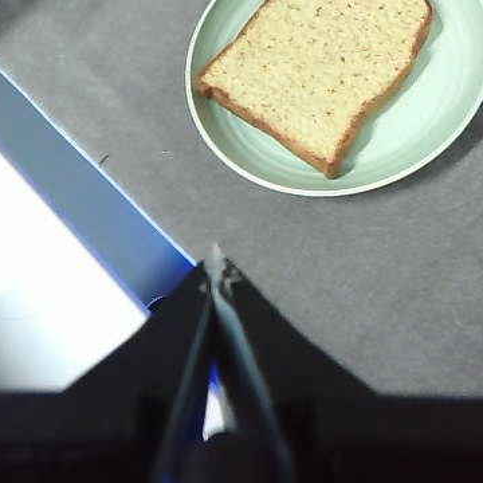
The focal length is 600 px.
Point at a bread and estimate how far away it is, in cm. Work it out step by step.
Pixel: (319, 55)
Edge pixels: (260, 6), (390, 97)
Size in pixels = √((390 - 260)² + (97 - 6)²) = 159 px
Real size ≈ 11.3 cm
Distance from the camera = focal length × real size / size in pixels = 600 × 11.3 / 159 = 42.6 cm
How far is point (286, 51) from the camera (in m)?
0.410
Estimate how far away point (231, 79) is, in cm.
41.3
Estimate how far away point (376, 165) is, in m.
0.378
